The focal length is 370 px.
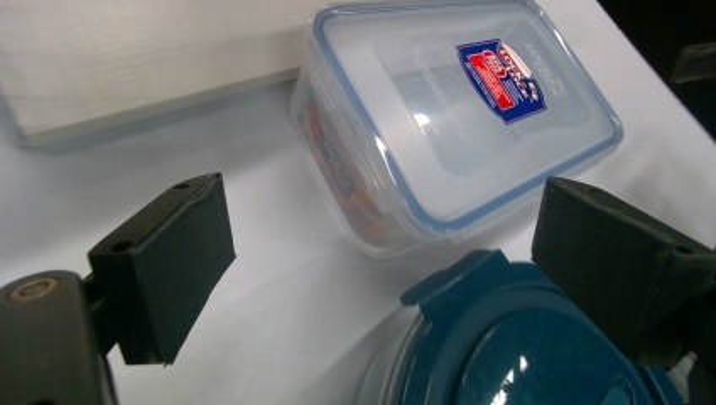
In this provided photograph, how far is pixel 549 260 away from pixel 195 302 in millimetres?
87

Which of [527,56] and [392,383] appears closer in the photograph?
[392,383]

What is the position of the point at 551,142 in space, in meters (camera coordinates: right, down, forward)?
(0.107, -0.033, 0.201)

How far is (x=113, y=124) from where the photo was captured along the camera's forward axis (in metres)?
0.172

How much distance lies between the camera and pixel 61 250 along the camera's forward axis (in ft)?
0.496

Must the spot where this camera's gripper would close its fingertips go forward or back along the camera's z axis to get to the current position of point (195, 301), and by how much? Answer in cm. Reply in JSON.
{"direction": "back", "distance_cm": 2.5}

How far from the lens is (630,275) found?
7.2cm

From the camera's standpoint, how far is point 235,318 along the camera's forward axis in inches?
6.62

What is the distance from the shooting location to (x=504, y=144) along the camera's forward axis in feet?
0.598

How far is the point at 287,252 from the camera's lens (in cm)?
19.0

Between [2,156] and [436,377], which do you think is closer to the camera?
[436,377]

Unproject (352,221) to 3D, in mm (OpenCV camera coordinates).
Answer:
(-3, 10, 200)

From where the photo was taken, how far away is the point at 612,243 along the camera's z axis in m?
0.075

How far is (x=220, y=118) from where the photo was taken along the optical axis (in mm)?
202

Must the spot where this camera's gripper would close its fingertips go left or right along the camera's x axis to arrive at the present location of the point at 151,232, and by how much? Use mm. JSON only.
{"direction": "left", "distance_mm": 44}

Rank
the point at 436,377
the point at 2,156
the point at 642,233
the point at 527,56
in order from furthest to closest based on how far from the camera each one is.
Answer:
the point at 527,56 > the point at 2,156 > the point at 436,377 > the point at 642,233

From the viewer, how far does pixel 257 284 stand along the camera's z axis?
0.582 feet

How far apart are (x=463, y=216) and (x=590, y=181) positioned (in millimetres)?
235

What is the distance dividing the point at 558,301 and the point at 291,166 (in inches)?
5.89

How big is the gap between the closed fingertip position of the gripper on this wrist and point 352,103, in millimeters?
57

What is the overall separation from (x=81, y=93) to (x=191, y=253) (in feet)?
0.446

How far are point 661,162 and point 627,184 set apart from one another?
0.085 metres

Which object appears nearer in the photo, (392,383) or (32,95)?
(392,383)

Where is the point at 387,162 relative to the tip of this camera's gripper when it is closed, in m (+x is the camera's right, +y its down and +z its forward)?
(0.007, -0.011, 0.039)

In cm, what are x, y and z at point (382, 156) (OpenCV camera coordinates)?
(1.0, -1.9, 14.7)

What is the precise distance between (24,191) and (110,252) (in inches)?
5.25

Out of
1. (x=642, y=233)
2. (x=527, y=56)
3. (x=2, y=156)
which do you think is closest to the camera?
(x=642, y=233)
